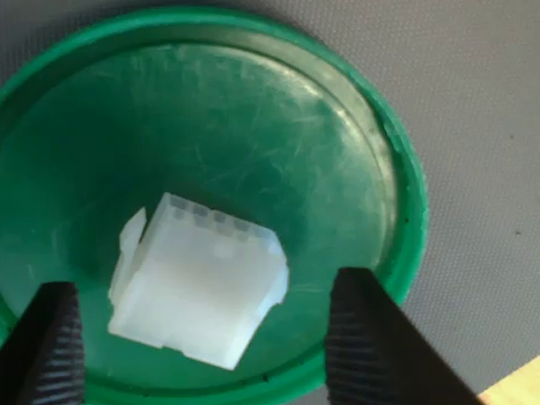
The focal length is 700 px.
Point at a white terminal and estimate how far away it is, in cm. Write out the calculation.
Pixel: (199, 280)
Endpoints: (176, 349), (219, 211)
Apparent size = √((219 - 176)² + (349 - 211)²) = 145 px
Real size ≈ 2.7 cm
Distance = focal length × real size / apparent size = 700 × 2.7 / 145 = 13.0 cm
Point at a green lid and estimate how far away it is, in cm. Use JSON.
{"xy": [194, 111], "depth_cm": 12.1}
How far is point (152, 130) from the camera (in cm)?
12.3
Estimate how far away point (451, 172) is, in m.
0.13
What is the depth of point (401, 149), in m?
0.12
